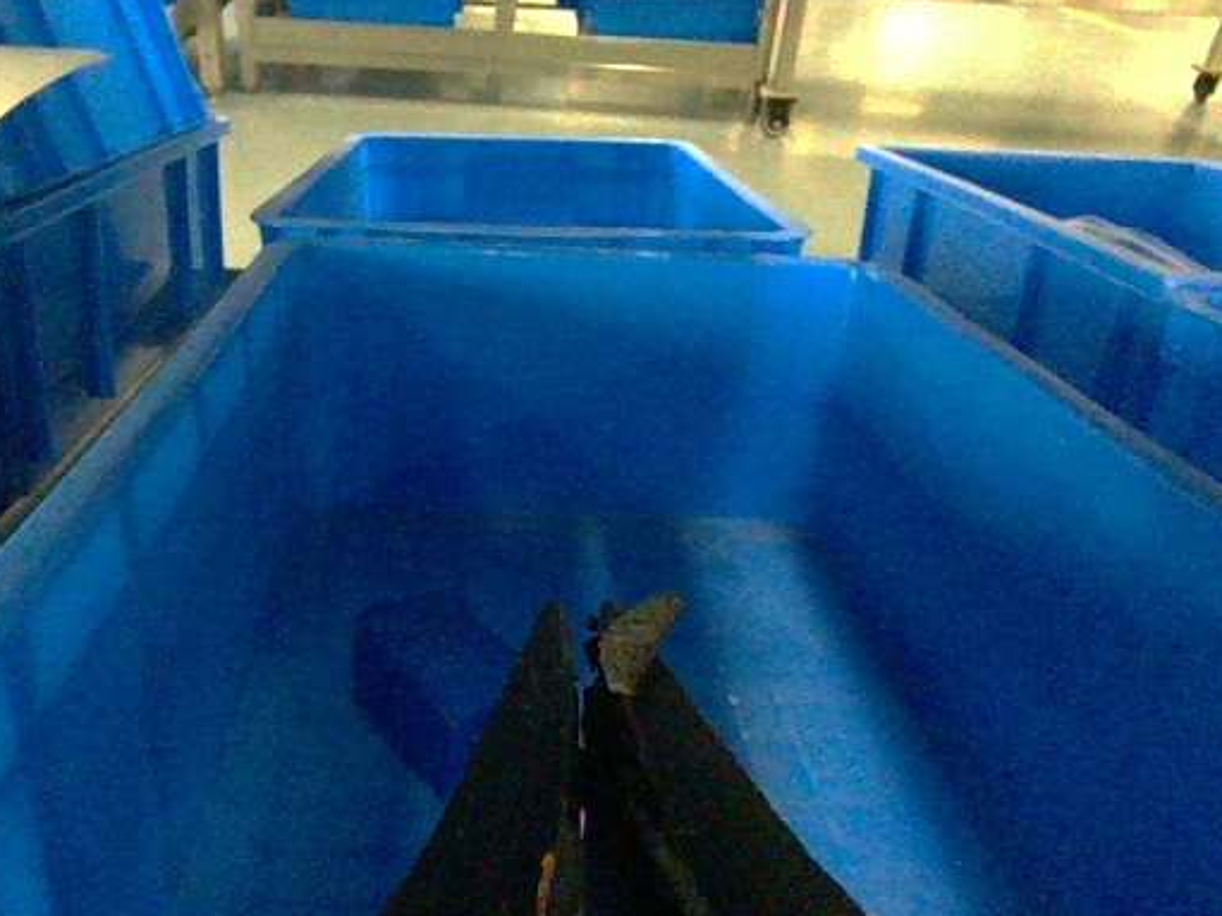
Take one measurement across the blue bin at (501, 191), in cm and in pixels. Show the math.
Physical size ≈ 32.2 cm
Endpoints: (291, 185), (764, 199)
Apparent size = sqrt((764 - 291)^2 + (199 - 185)^2) = 473 px
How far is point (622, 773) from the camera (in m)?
0.077
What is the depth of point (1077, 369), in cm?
57.9
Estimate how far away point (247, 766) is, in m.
0.379
